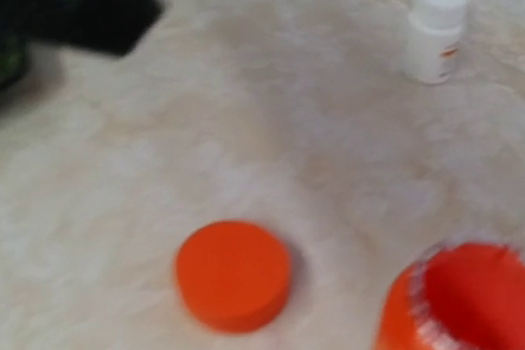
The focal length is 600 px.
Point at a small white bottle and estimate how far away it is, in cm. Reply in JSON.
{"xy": [436, 31], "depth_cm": 33.3}
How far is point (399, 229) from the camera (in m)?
0.302
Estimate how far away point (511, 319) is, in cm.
16.7
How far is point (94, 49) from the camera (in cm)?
11.0
